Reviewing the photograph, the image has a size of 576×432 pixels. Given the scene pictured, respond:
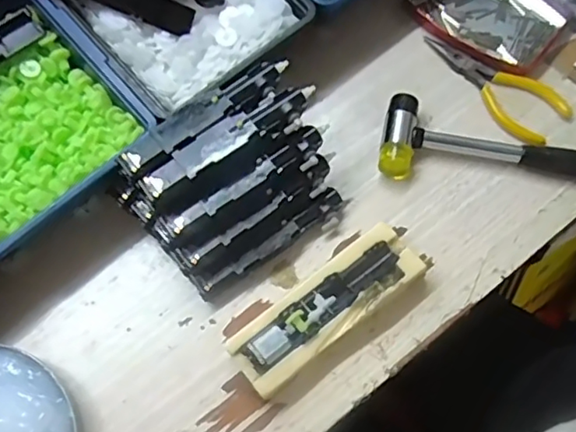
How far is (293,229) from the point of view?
16.05 inches

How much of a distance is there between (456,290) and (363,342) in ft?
0.247

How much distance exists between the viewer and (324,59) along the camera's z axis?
1.612 ft

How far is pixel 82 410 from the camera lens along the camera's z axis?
15.04 inches

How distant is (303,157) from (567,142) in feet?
0.665

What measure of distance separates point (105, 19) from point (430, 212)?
0.278m

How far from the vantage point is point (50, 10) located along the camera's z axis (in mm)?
425

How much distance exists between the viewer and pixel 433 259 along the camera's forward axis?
0.413 meters

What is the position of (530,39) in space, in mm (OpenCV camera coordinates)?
(199, -145, 480)

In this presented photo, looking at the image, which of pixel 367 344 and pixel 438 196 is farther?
pixel 438 196

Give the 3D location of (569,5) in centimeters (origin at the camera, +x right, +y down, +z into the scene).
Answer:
(22.6, -16.8, 46.9)

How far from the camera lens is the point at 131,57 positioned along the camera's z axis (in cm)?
43.6

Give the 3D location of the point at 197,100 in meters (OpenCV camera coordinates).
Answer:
(-0.059, -0.075, 0.386)

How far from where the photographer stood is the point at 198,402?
15.07 inches

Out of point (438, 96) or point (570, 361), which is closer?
point (438, 96)

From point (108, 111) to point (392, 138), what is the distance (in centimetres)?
20.5

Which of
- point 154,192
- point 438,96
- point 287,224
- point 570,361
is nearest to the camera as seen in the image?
point 154,192

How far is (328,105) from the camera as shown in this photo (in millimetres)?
474

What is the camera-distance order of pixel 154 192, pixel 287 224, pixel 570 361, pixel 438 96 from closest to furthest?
1. pixel 154 192
2. pixel 287 224
3. pixel 438 96
4. pixel 570 361

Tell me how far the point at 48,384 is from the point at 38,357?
25 mm

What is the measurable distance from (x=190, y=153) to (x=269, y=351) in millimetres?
134

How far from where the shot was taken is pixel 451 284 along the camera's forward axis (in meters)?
0.404

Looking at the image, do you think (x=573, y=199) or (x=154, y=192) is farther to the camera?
(x=573, y=199)
